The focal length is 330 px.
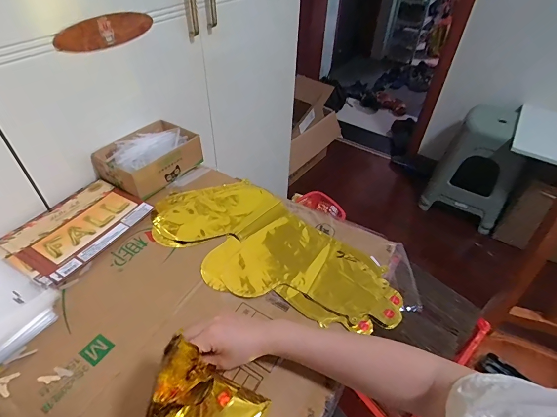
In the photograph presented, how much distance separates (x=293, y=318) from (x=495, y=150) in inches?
62.93

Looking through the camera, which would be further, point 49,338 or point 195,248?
point 195,248

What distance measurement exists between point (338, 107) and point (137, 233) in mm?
2227

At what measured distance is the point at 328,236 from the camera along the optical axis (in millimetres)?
596

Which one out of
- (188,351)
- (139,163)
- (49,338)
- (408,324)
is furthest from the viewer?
(408,324)

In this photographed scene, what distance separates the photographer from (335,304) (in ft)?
1.63

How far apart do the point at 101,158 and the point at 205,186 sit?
21.0 cm

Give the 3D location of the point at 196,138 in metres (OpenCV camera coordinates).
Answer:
(-0.179, -0.153, 0.712)

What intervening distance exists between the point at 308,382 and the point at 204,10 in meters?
0.80

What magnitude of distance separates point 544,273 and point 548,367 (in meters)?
0.42

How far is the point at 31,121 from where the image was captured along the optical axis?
0.57 meters

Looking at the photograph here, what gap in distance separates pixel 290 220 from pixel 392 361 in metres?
0.30

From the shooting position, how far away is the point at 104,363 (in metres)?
0.43

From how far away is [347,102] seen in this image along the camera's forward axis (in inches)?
107.25

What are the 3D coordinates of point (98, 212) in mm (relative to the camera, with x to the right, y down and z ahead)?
(-341, 8, 617)

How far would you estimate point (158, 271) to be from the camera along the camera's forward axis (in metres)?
0.54

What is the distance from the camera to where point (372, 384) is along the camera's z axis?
14.88 inches

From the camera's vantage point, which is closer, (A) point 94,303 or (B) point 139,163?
(A) point 94,303

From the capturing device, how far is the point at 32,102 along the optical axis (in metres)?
0.57

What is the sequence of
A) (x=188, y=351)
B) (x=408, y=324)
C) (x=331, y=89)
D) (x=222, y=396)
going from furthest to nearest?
(x=331, y=89) > (x=408, y=324) > (x=222, y=396) > (x=188, y=351)

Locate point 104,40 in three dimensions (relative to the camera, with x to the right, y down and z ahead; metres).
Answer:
(-0.311, -0.303, 0.584)

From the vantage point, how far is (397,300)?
1.699 feet

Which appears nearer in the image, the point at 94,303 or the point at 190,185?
the point at 94,303
